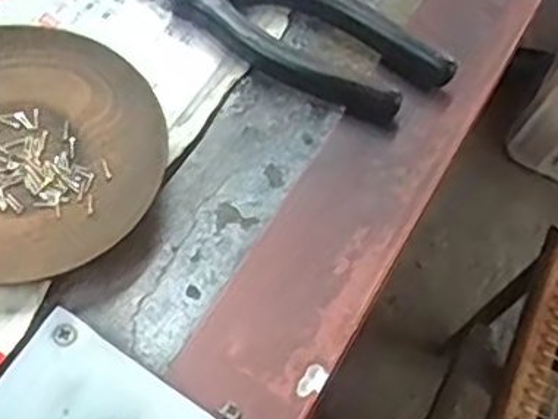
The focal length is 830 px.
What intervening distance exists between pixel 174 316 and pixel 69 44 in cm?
12.5

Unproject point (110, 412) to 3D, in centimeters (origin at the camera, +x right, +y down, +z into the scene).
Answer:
(-5.7, 6.9, 27.8)

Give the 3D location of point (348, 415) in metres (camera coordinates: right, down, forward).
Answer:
(0.083, 0.249, 1.016)

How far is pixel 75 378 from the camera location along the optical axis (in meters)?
0.282

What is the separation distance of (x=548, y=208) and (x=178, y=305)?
1001mm

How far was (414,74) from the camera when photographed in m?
0.377

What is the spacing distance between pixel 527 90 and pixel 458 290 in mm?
312

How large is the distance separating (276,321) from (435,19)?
174 mm

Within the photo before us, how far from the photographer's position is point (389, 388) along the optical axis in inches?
40.81

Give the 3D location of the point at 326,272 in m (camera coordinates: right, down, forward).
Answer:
(0.018, 0.025, 0.326)

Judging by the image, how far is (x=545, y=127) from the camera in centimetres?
115.7

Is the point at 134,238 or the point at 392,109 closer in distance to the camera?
the point at 134,238

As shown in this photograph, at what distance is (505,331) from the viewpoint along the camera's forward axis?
1.071 metres

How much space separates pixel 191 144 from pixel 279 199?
43 mm

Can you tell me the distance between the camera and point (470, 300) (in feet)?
3.571

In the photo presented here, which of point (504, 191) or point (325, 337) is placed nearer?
point (325, 337)

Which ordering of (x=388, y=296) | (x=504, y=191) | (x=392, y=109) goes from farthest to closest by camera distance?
(x=504, y=191), (x=388, y=296), (x=392, y=109)

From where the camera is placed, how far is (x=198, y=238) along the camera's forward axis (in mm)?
326

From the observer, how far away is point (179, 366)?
0.983 ft

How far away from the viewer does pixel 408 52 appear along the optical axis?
373 mm

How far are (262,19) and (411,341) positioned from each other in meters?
0.737

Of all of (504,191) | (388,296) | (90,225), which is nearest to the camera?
(90,225)

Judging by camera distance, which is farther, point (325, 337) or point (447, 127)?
point (447, 127)
